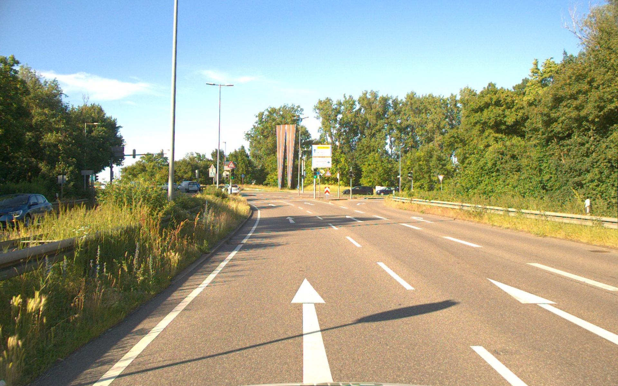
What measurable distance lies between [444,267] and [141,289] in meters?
5.66

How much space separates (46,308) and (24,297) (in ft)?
1.38

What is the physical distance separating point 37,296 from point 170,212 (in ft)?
22.9

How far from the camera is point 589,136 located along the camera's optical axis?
2187 centimetres

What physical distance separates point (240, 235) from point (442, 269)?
8.44 metres

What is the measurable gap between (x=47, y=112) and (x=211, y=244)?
120ft

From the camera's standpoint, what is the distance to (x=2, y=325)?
14.0ft

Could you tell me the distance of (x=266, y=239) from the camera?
15.7m

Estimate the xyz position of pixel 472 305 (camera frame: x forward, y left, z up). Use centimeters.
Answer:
(677, -207, -144)

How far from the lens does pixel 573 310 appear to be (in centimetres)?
654

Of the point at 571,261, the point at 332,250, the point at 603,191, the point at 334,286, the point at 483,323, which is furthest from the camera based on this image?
the point at 603,191

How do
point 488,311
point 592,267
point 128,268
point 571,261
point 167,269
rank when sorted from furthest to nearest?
point 571,261, point 592,267, point 167,269, point 128,268, point 488,311

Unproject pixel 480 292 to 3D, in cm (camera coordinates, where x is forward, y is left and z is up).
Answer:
(769, -246, -146)

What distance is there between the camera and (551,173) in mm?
25504

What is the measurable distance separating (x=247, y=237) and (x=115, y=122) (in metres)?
64.9

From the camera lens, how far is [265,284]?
837 cm

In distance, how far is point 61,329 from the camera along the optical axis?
204 inches

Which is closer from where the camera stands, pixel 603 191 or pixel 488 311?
pixel 488 311

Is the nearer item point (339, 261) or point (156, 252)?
point (156, 252)

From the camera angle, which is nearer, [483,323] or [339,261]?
[483,323]

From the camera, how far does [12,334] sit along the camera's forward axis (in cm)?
470

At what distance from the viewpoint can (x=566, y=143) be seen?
22994 mm

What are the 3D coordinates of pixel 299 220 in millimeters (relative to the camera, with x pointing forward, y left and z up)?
(24083, 669, -1365)
